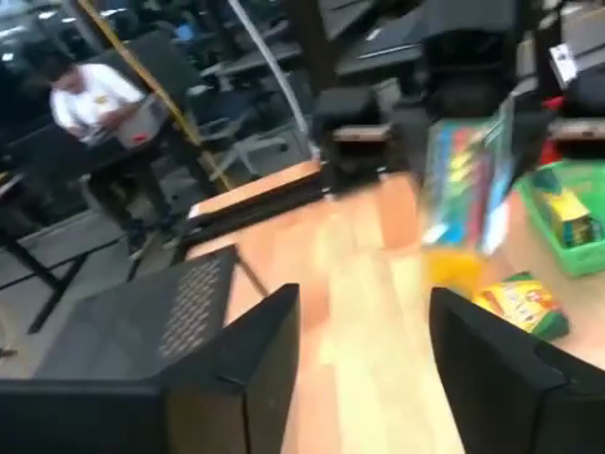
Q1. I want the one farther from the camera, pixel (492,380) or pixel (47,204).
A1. Farther: pixel (47,204)

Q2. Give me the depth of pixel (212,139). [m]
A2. Approximately 2.780 m.

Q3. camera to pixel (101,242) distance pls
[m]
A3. About 3.088 m.

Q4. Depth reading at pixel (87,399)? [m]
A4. Estimated at 0.037 m.

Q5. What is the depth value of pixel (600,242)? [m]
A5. Somewhere near 0.402 m.

